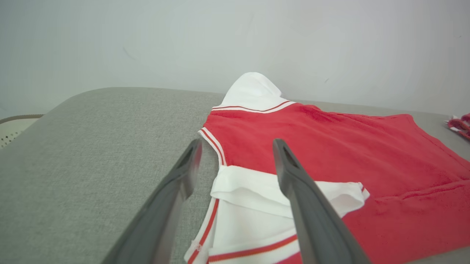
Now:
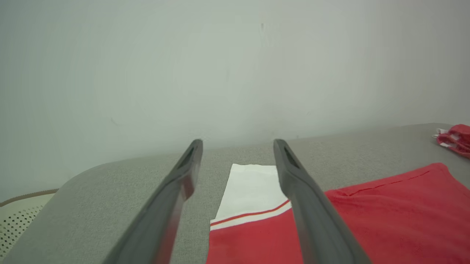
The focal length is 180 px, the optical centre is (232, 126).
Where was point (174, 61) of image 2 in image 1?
out of view
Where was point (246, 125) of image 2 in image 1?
hidden
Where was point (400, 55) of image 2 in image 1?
[425, 35]
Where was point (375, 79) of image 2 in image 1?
[395, 56]
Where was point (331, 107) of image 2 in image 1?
[345, 77]
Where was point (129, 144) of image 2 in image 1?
[136, 79]
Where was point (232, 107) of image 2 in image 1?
[245, 58]
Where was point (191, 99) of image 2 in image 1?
[205, 41]
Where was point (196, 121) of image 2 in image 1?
[207, 65]
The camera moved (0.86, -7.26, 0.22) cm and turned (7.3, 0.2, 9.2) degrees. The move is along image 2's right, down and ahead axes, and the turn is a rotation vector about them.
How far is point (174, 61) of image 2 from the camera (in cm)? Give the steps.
In image 1: out of view, so can't triangulate
Depth ~ 41.9 cm
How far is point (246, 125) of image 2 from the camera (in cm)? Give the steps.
In image 1: hidden, so can't triangulate
Depth ~ 52.5 cm
